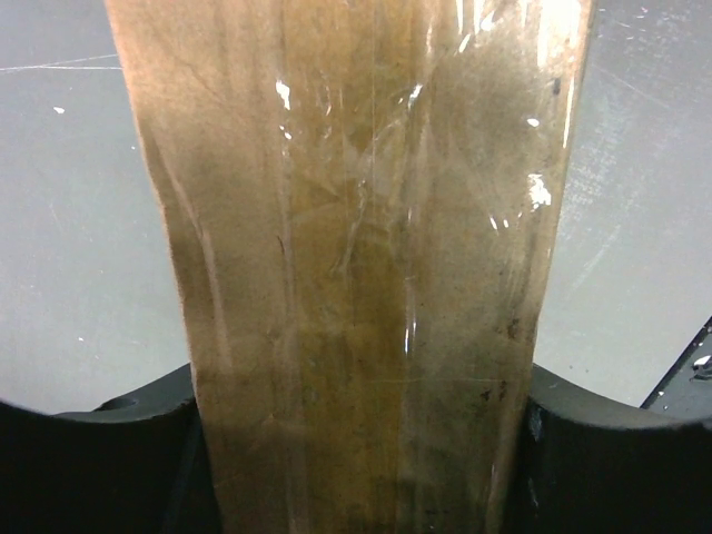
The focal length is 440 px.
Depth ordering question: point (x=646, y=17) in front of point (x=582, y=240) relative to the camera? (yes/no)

yes

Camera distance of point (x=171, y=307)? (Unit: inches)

It's 12.0 inches away.

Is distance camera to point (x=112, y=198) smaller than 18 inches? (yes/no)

yes

